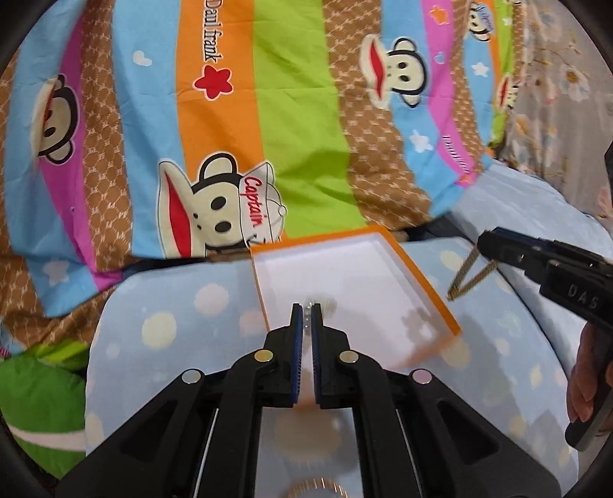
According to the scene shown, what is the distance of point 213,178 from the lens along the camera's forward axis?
0.327m

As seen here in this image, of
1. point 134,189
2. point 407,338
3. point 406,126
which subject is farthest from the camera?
point 406,126

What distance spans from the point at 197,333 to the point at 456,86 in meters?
0.840

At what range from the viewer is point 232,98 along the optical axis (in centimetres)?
31.0

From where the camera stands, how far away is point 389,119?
0.419 metres

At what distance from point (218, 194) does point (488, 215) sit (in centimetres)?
52.7

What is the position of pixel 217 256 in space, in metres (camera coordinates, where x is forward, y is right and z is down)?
(0.359, -0.142, 0.011)

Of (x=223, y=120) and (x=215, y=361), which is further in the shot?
(x=223, y=120)

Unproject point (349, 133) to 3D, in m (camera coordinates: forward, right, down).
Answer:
(0.386, 0.078, -0.209)

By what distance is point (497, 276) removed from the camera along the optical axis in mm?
318

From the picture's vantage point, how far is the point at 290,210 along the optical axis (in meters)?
0.399

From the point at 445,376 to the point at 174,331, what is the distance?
319 mm

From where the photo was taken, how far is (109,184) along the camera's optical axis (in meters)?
0.302

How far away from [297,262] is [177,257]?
0.198 metres

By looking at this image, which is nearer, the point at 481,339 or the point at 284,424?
the point at 284,424

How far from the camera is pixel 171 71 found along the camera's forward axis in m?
0.242

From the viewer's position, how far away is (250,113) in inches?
12.98
